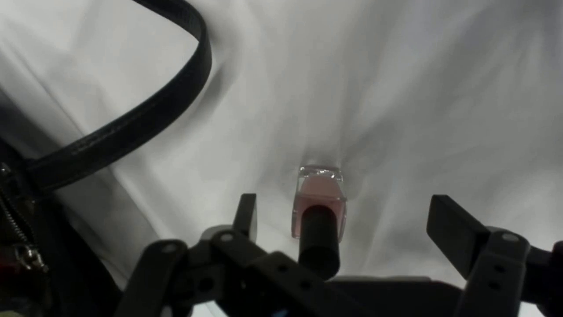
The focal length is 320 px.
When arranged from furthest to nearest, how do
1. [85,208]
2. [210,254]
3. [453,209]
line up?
[85,208], [453,209], [210,254]

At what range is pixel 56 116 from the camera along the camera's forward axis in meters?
0.204

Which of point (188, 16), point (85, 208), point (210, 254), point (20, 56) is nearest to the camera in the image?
point (210, 254)

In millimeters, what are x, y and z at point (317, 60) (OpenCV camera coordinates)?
(19, -56, 181)

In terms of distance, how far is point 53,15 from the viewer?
7.36 inches

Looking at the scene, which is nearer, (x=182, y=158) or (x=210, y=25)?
(x=210, y=25)

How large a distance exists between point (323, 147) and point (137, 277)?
129 mm

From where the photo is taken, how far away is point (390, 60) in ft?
0.580

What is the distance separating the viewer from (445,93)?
179mm

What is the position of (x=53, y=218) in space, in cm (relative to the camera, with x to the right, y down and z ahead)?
(-12.3, 3.1, 17.4)

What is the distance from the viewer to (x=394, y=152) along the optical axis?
0.631 ft

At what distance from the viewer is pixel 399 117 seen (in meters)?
0.186

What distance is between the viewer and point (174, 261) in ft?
0.328

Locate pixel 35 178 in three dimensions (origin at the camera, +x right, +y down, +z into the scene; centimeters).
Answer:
(-10.9, 0.8, 14.3)

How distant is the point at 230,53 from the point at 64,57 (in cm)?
10.2

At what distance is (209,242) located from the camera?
114 millimetres

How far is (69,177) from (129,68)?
0.080m

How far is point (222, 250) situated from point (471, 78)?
15.8cm

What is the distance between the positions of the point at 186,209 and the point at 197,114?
66 millimetres

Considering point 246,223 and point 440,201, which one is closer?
point 246,223

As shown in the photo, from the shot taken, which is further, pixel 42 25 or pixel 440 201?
pixel 42 25

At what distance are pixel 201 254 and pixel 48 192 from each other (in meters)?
0.090

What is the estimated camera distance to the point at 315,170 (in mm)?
199
